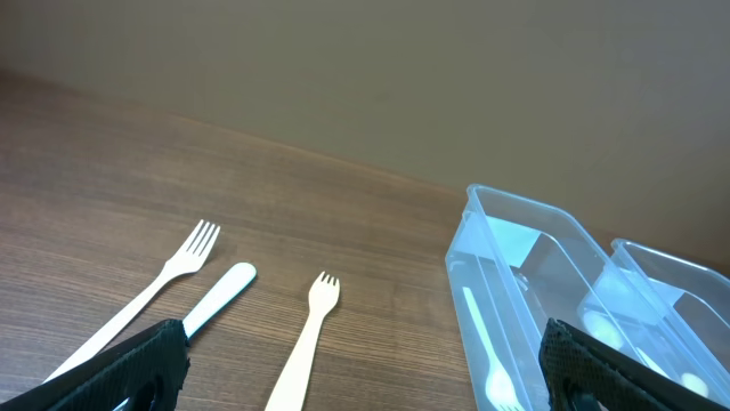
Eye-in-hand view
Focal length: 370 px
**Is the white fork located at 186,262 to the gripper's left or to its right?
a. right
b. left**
b

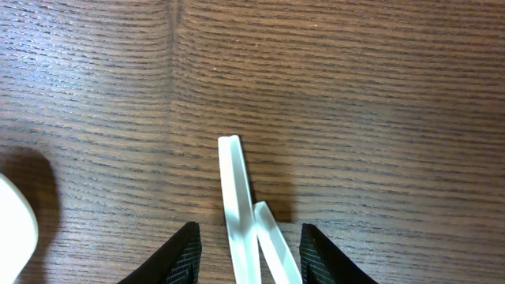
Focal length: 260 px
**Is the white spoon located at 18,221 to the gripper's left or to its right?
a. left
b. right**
a

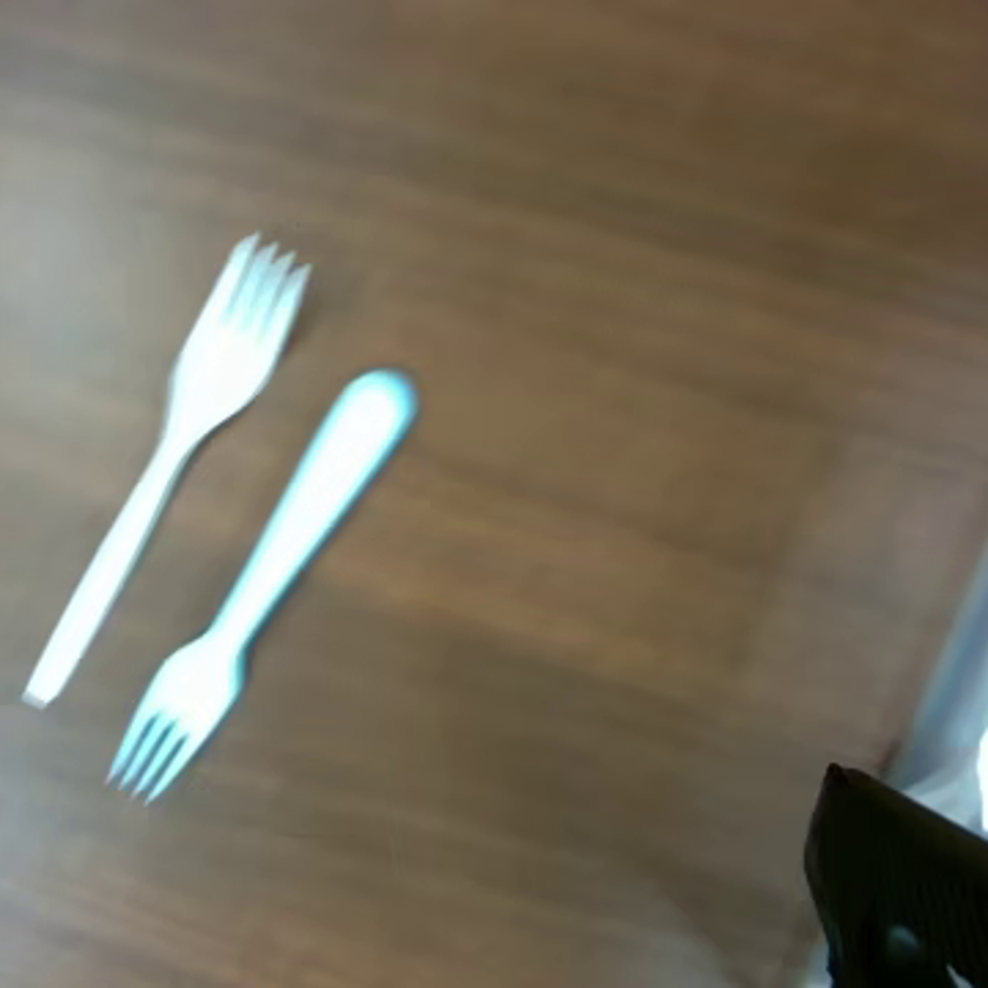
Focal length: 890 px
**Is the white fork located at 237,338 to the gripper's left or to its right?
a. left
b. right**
a

